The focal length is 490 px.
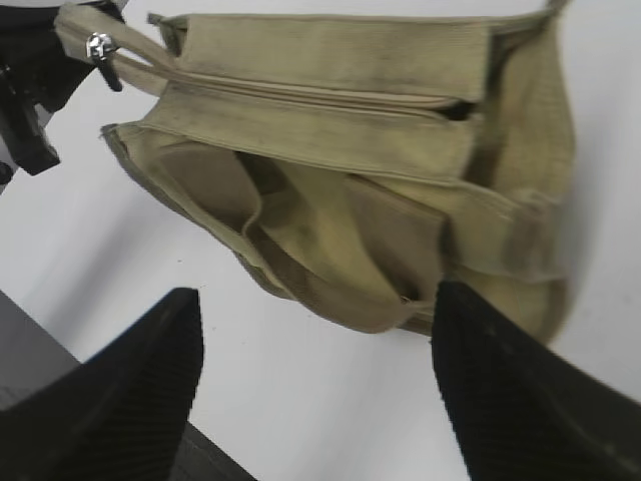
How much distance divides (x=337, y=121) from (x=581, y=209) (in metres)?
0.206

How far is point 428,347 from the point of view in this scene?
351mm

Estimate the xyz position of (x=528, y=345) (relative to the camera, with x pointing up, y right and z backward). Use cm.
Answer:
(-2.2, 3.7, -8.9)

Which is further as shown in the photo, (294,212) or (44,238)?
(44,238)

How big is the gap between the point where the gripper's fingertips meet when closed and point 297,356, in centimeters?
28.7

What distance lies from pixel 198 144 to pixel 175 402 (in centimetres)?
18.0

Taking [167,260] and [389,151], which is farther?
[167,260]

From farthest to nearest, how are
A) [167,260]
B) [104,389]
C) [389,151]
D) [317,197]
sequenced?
[167,260] → [317,197] → [389,151] → [104,389]

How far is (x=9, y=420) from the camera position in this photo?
0.225ft

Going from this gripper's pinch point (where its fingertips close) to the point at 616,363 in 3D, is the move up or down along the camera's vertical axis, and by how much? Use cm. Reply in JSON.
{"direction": "down", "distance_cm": 5.9}

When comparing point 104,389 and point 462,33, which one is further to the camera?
point 462,33

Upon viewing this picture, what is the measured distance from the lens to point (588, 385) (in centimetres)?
7.6

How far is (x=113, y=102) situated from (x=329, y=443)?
496mm

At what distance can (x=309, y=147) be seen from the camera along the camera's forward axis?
0.222 meters

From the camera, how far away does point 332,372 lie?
377 mm

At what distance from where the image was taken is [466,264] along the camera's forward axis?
0.748 ft

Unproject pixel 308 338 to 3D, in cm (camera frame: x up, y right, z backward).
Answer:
(-9.3, -1.1, -39.6)

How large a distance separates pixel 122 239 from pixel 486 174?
43.4cm

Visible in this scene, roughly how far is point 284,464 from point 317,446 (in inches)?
1.20

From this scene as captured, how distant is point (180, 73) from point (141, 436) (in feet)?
0.760

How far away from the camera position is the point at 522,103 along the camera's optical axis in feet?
0.719

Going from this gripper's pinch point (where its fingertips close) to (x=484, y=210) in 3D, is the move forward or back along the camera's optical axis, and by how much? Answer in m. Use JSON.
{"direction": "forward", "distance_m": 0.074}

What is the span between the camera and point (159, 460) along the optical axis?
0.309ft

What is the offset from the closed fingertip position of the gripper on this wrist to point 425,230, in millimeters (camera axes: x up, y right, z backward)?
(22, 45, -90)

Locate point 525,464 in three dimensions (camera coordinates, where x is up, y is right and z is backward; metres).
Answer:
(-0.036, 0.030, -0.074)

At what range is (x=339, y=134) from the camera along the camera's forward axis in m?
0.219

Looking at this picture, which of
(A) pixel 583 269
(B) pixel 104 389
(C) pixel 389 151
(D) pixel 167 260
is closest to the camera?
(B) pixel 104 389
